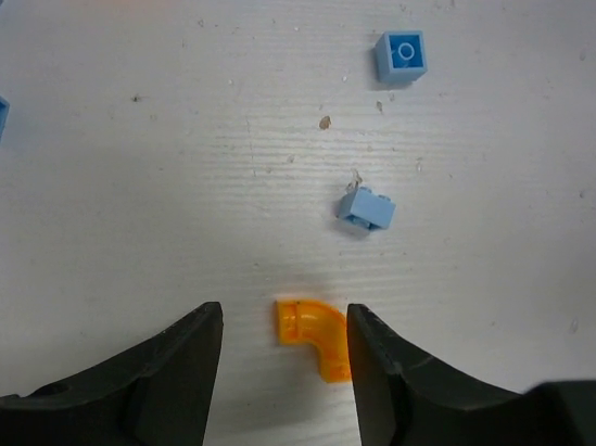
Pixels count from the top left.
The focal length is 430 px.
Q1. the small light blue brick @ 402,60 how wide
(Unit: centimetres) Roughly is fine. Just the number.
A1. 2

